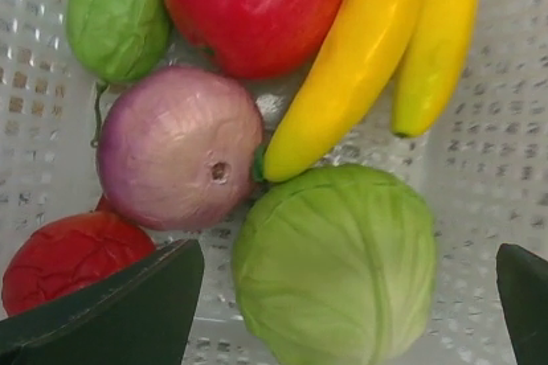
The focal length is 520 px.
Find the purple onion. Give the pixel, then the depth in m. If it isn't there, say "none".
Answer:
[178, 148], 0.213 m
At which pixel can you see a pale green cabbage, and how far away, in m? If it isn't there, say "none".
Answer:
[334, 263], 0.212 m
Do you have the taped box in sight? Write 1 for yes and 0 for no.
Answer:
0
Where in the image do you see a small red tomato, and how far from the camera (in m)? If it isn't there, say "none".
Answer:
[66, 259], 0.209 m
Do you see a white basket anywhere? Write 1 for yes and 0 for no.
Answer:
1
